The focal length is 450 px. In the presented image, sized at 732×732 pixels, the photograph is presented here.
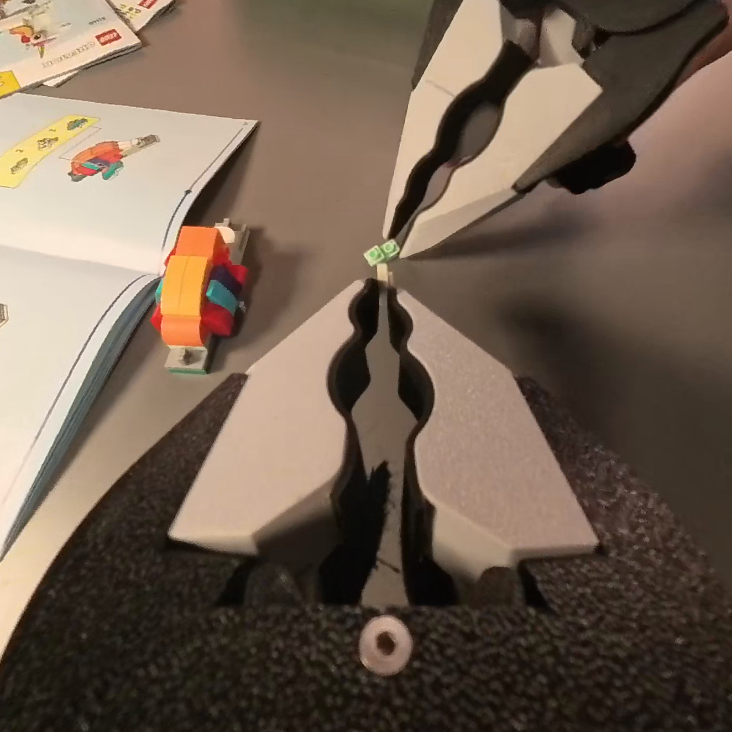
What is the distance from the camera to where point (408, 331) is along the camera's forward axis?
4.42 inches

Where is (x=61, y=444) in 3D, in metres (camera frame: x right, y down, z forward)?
(-0.117, 0.029, 0.179)

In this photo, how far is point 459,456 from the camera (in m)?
0.078

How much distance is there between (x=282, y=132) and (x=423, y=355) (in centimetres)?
22.2

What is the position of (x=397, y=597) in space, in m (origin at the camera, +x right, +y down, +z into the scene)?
(0.011, 0.075, 0.152)

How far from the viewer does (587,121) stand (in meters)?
0.140

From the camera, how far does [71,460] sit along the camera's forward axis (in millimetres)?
180

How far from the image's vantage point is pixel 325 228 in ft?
0.740

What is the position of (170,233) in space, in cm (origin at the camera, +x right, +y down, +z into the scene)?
(-9.5, -6.6, 21.6)

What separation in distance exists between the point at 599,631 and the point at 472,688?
0.019 m

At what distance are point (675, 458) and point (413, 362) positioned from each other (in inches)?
4.99

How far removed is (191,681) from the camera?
0.163ft

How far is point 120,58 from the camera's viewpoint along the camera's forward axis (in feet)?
1.012

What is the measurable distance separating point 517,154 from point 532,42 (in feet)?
0.177

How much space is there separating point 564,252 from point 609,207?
41 mm

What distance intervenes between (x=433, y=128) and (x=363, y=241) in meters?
0.064

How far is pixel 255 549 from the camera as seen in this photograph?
0.216 ft

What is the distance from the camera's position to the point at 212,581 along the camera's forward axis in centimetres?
6.2
